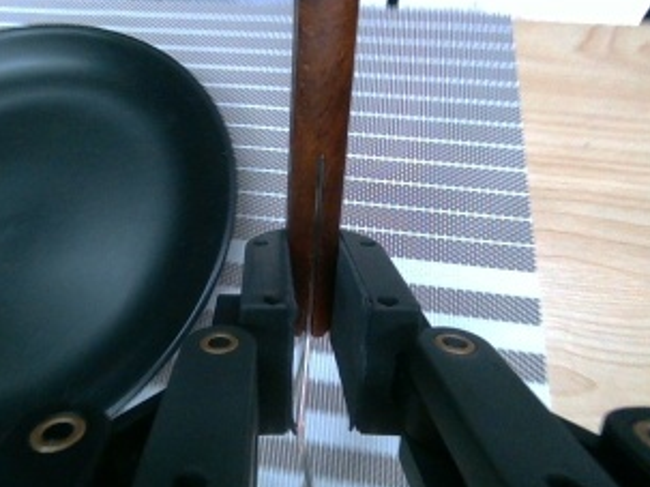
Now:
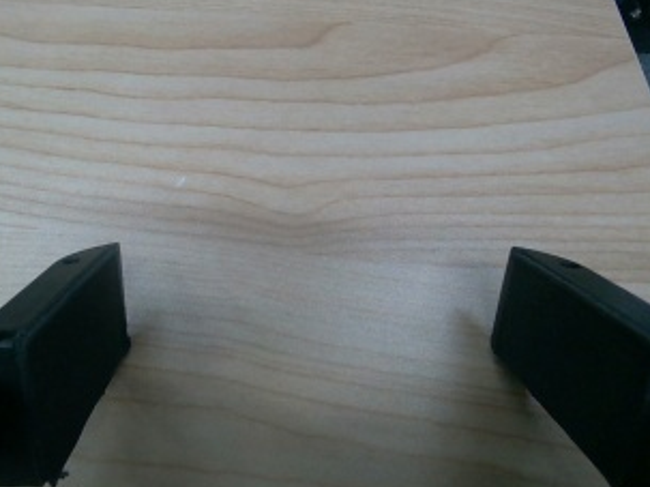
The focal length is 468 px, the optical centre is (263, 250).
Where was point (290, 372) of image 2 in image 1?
out of view
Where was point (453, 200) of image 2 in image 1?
out of view
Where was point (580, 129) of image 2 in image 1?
out of view
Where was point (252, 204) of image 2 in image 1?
out of view
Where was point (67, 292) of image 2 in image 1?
on the gripper
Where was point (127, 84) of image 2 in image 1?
out of view
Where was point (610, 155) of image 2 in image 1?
out of view
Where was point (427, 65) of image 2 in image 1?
out of view
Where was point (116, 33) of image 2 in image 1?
out of view
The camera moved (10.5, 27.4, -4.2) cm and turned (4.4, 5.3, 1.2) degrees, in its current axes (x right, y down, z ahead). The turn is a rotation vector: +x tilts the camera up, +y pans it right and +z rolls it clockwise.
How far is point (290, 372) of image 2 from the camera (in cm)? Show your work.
Same point in image 1: out of view, so can't triangulate
Depth by eye ≈ 10.1 cm
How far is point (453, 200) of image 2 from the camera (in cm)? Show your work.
Same point in image 1: out of view, so can't triangulate
Depth by eye ≈ 12.1 cm
